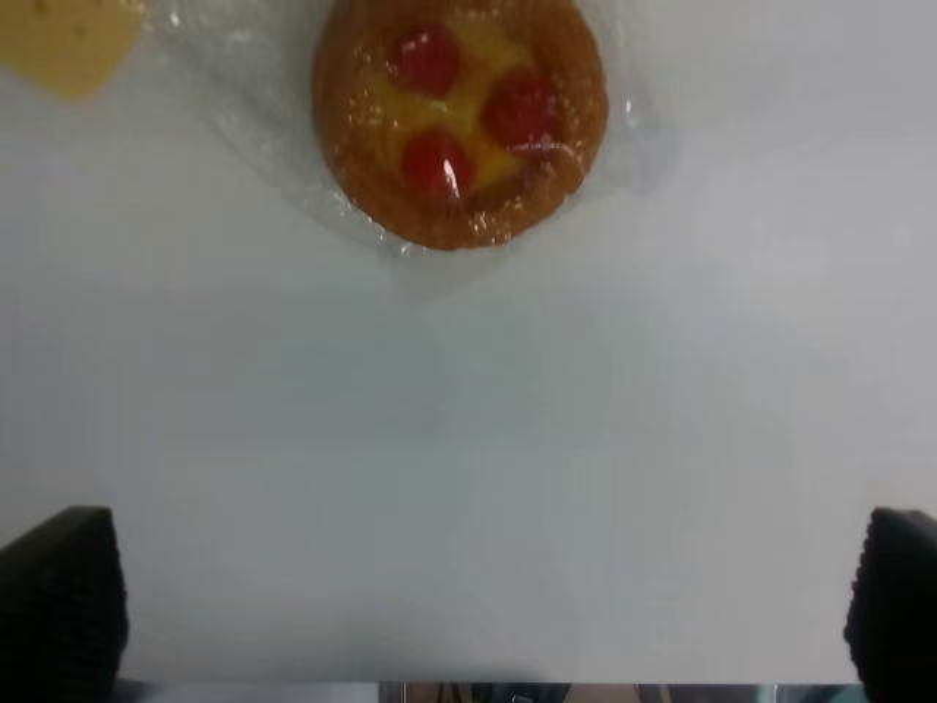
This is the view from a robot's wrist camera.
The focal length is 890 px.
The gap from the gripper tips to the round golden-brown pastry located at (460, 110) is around 13 cm.
